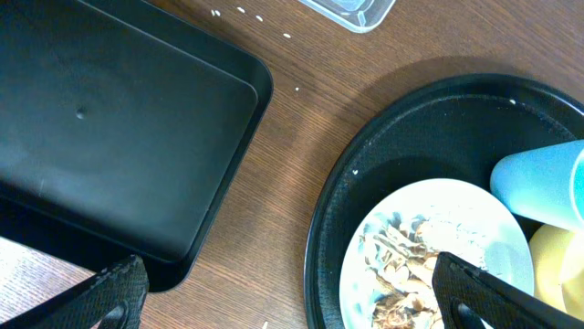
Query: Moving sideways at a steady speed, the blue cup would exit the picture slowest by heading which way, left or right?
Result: left
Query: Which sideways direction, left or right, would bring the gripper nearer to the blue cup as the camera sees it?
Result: right
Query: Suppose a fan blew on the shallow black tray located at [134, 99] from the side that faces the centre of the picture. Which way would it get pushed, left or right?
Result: left
